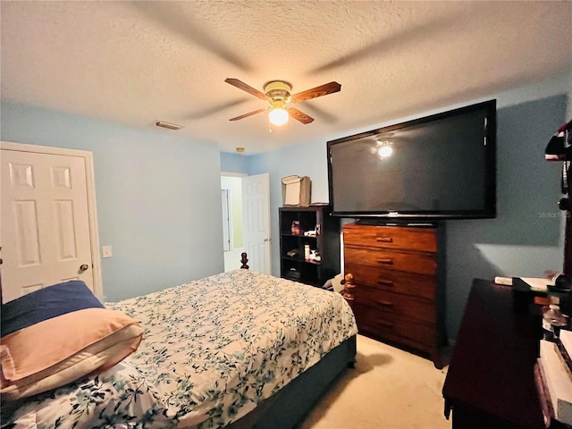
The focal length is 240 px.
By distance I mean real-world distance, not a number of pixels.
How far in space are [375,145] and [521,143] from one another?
118cm

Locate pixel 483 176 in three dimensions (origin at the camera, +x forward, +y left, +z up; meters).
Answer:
(1.96, -1.64, 0.32)

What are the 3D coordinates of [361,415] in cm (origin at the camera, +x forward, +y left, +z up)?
(166, -53, -141)

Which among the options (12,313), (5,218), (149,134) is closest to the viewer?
(12,313)

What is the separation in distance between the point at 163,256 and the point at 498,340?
3156 mm

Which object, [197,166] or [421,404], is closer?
[421,404]

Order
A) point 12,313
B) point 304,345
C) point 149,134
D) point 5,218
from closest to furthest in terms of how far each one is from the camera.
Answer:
point 12,313
point 304,345
point 5,218
point 149,134

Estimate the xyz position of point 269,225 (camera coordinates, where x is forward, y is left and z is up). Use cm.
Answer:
(400, 28, -19)

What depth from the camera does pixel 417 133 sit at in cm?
223

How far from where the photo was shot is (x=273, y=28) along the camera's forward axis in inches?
49.1

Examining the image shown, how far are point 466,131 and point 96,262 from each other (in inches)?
146

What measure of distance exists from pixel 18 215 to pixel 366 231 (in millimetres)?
3179

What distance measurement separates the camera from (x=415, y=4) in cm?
112

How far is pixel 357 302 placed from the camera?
8.54ft

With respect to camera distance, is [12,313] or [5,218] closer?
[12,313]

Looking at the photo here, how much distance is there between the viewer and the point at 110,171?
2.58m

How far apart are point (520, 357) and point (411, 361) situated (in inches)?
60.6

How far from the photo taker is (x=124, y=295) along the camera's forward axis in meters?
2.65

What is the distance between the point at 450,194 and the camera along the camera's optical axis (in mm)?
2119

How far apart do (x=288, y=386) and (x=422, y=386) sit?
3.92 ft

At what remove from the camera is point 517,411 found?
0.69 meters

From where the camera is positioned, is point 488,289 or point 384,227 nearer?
point 488,289

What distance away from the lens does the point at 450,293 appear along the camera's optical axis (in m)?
2.43
